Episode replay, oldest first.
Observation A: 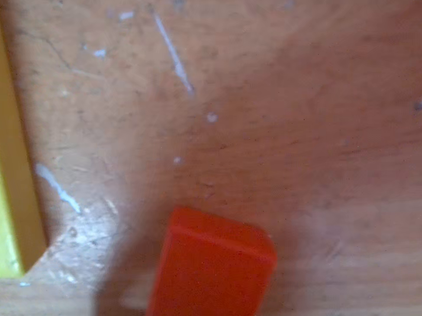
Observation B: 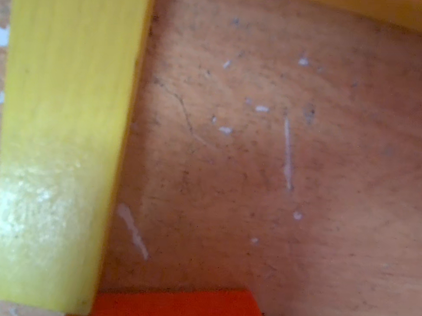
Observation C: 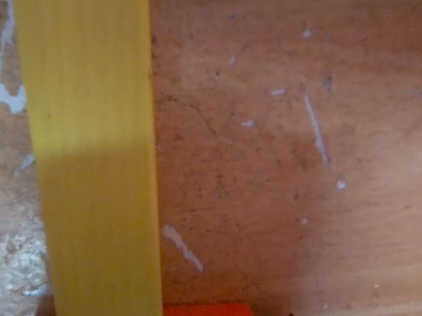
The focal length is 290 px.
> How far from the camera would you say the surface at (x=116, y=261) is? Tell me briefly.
Approximately 74 millimetres.
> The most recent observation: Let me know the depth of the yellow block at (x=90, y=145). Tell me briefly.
Close to 68 millimetres.
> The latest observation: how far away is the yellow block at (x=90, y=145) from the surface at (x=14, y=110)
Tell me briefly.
Approximately 29 millimetres.
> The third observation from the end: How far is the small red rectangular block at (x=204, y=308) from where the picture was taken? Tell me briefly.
I'd estimate 79 millimetres.
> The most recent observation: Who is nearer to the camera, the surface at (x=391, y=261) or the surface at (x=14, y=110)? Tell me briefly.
The nearer one is the surface at (x=14, y=110).
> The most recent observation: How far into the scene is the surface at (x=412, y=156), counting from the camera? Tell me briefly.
Looks like 102 millimetres.
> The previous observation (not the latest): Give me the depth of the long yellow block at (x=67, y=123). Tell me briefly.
The depth is 68 millimetres.
